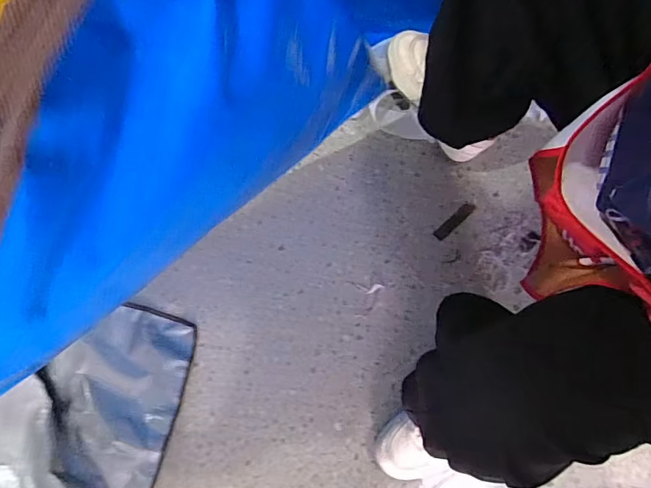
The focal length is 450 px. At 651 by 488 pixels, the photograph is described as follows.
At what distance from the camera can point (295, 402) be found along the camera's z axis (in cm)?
80.1

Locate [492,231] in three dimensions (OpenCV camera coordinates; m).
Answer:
(0.306, -0.022, 0.831)

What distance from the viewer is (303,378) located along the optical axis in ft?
2.66

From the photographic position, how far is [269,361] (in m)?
0.83

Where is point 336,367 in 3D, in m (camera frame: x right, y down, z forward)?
(0.019, 0.220, 0.808)

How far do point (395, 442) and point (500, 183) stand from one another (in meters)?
0.50

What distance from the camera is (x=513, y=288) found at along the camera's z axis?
0.79 metres

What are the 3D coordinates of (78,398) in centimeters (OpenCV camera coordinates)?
(-46.7, 29.3, 86.0)

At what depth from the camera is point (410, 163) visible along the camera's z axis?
0.89m

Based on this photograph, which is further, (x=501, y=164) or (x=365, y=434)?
(x=501, y=164)

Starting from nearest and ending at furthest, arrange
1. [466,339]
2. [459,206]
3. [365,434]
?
[466,339]
[365,434]
[459,206]

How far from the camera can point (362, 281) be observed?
84.2cm

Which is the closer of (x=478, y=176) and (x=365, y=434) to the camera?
(x=365, y=434)

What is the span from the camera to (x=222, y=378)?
83.2cm

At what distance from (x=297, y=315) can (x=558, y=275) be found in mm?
459

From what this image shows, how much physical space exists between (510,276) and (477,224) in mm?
111

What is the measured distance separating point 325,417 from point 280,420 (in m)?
0.08

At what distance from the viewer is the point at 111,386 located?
33.77 inches

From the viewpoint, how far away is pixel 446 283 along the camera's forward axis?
0.82 meters

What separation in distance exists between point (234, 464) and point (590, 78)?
2.558ft

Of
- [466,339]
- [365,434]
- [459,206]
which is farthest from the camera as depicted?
[459,206]

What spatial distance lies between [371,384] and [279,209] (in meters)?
0.38
